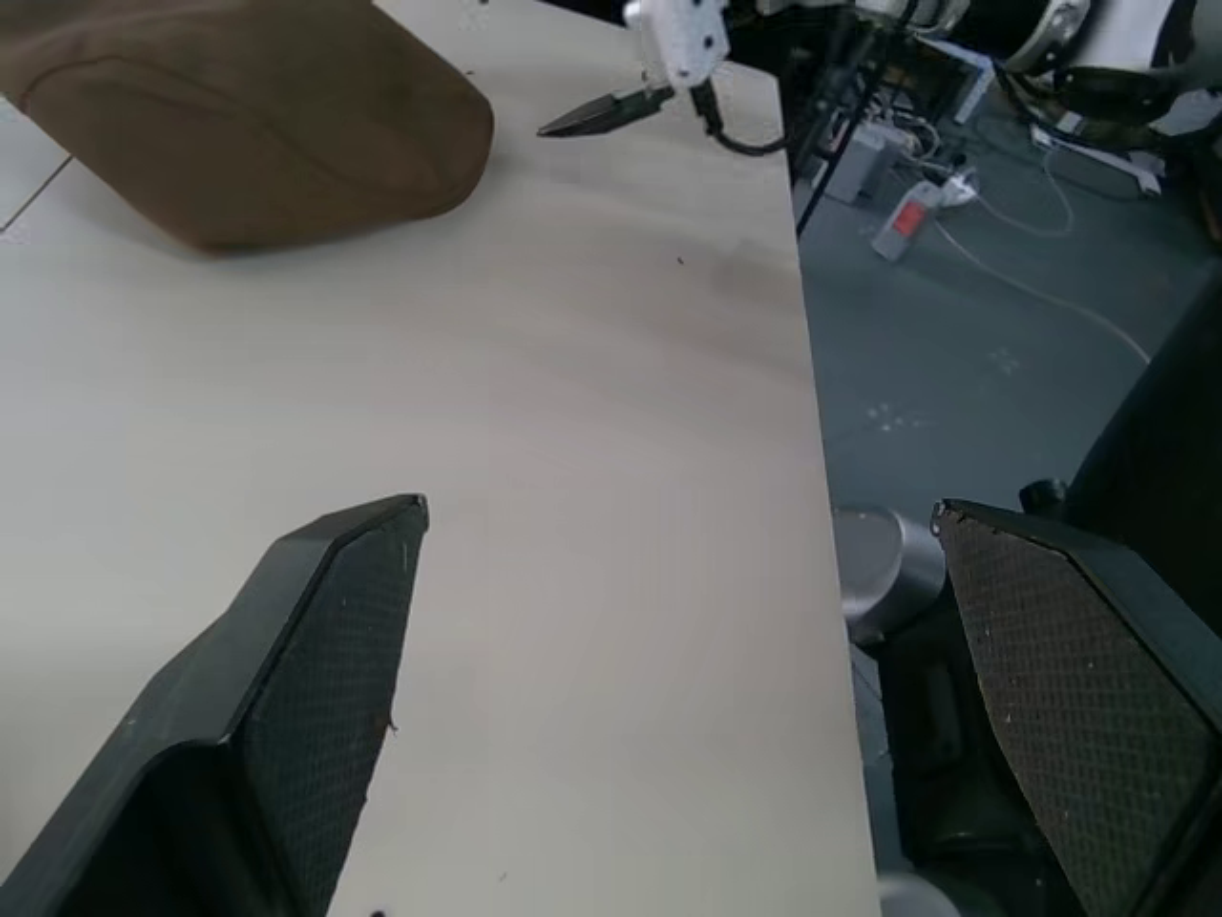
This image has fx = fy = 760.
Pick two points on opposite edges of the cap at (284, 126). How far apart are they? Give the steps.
Physical size ≈ 22.3 cm
Edges: (39, 126), (493, 126)
Apparent size = 493 − 39 = 454 px
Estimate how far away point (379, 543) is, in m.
0.086
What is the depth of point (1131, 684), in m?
0.066
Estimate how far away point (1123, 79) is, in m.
0.365
